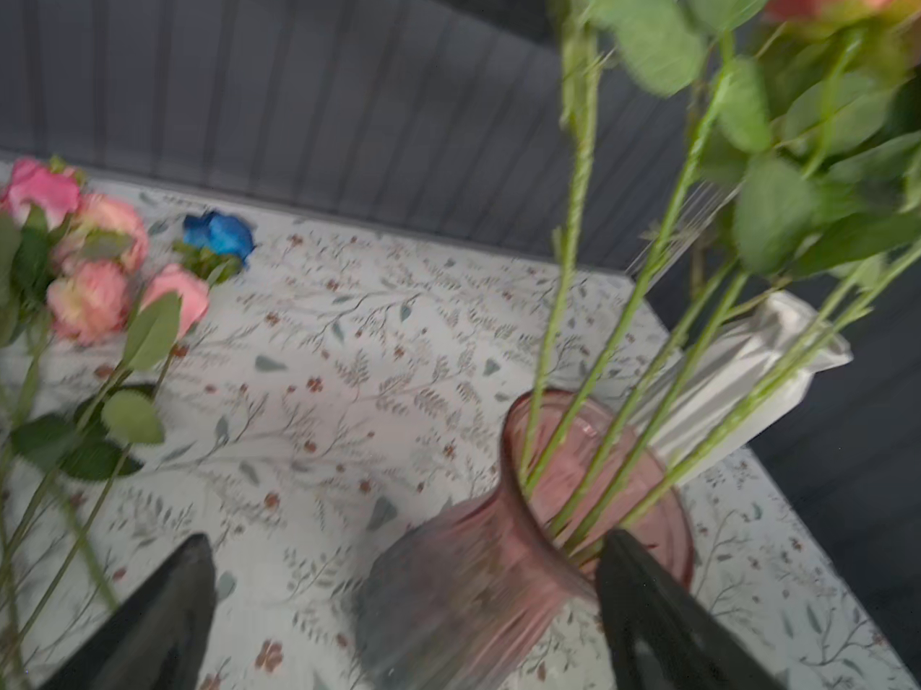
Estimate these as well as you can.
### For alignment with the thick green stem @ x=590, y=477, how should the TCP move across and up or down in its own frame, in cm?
The gripper should go 9.6 centimeters right and 10.7 centimeters down.

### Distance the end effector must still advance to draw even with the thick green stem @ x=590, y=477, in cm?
I'd say 11.7 centimeters.

